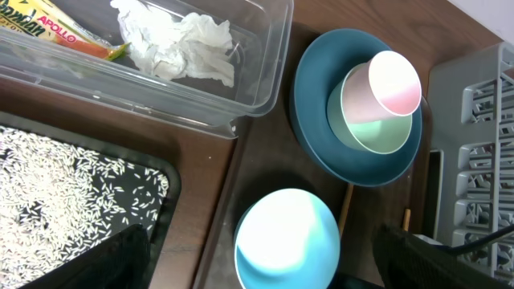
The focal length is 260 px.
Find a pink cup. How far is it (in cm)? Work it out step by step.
Location: (382, 87)
Edges: (344, 92), (418, 79)
Apparent size = sqrt((418 - 344)^2 + (92 - 79)^2) = 75 px
Actual size ≈ 8.7 cm
Depth = focal length * actual size / apparent size = 260 * 8.7 / 75 = 30.2 cm
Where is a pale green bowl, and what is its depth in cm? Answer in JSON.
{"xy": [379, 136], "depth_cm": 34.1}
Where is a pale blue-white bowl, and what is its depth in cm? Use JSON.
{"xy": [287, 243], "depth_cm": 30.8}
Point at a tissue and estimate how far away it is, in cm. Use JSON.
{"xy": [177, 49], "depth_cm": 26.6}
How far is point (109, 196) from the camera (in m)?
0.252
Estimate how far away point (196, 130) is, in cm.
29.3
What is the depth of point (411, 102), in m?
0.297
